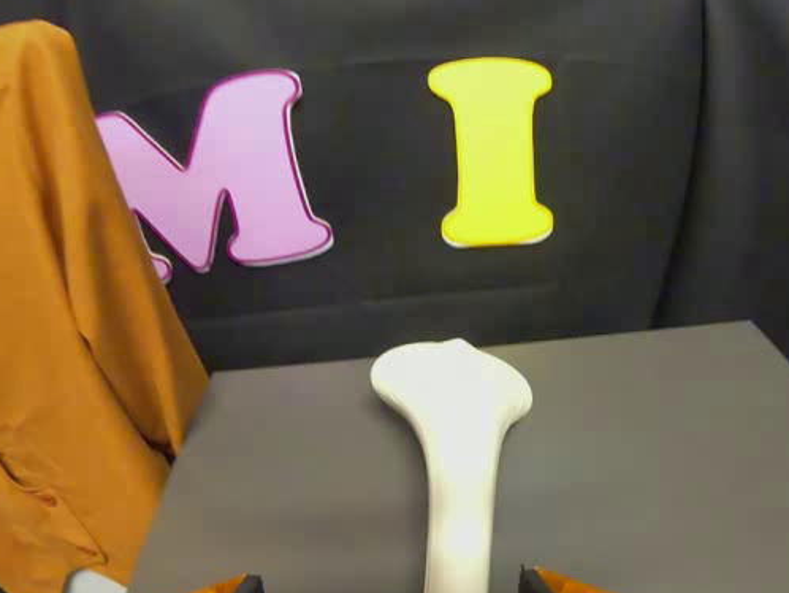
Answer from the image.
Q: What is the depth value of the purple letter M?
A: 625 millimetres
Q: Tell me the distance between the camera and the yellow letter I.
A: 582 millimetres
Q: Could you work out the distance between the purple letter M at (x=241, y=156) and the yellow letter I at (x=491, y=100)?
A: 341 millimetres
